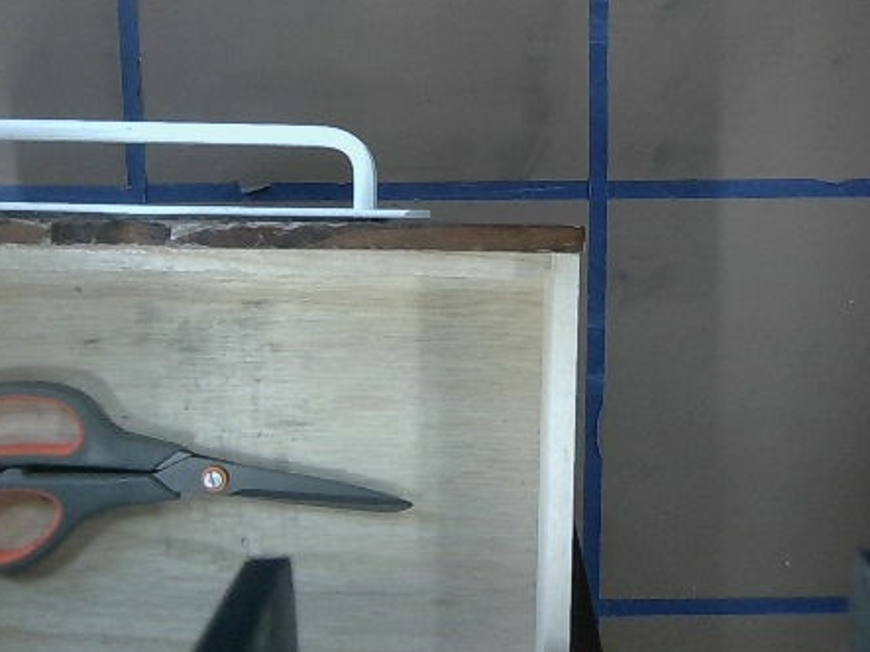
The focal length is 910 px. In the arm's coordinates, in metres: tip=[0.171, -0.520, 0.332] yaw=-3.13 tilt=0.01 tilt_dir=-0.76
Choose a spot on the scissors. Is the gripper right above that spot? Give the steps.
Scissors: pixel (63, 464)
Going straight down, the gripper lands at: (530, 332)
Error right in the picture ≈ -0.189 m
Error up in the picture ≈ -0.049 m
Picture right, in the arm's axes = (cos(yaw), sin(yaw)) = (cos(-3.13), sin(-3.13)) = (-1.000, -0.012)
Picture up, in the arm's axes = (-sin(yaw), cos(yaw)) = (0.012, -1.000)
Move = error right × picture right + error up × picture up = -0.189 × (-1.000, -0.012) + (-0.049) × (0.012, -1.000) = (0.188, 0.051) m
New position = tip + move = (0.171, -0.520) + (0.188, 0.051) = (0.359, -0.469) m
Length of the move = √(0.188² + 0.051²) = 0.195 m
Lined up (within 0.02 m)? 0.195 ≥ 0.02, so no
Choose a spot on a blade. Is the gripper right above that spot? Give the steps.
Blade: pixel (199, 474)
Going straight down, the gripper lands at: (530, 332)
Error right in the picture ≈ -0.135 m
Error up in the picture ≈ -0.054 m
Picture right, in the arm's axes = (cos(yaw), sin(yaw)) = (cos(-3.13), sin(-3.13)) = (-1.000, -0.012)
Picture up, in the arm's axes = (-sin(yaw), cos(yaw)) = (0.012, -1.000)
Move = error right × picture right + error up × picture up = -0.135 × (-1.000, -0.012) + (-0.054) × (0.012, -1.000) = (0.134, 0.056) m
New position = tip + move = (0.171, -0.520) + (0.134, 0.056) = (0.305, -0.464) m
Length of the move = √(0.134² + 0.056²) = 0.145 m
Lined up (within 0.02 m)? 0.145 ≥ 0.02, so no
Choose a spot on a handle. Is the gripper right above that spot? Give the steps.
Handle: pixel (10, 423)
Going straight down, the gripper lands at: (530, 332)
Error right in the picture ≈ -0.211 m
Error up in the picture ≈ -0.034 m
Picture right, in the arm's axes = (cos(yaw), sin(yaw)) = (cos(-3.13), sin(-3.13)) = (-1.000, -0.012)
Picture up, in the arm's axes = (-sin(yaw), cos(yaw)) = (0.012, -1.000)
Move = error right × picture right + error up × picture up = -0.211 × (-1.000, -0.012) + (-0.034) × (0.012, -1.000) = (0.211, 0.037) m
New position = tip + move = (0.171, -0.520) + (0.211, 0.037) = (0.382, -0.483) m
Length of the move = √(0.211² + 0.037²) = 0.214 m
Lined up (within 0.02 m)? 0.214 ≥ 0.02, so no
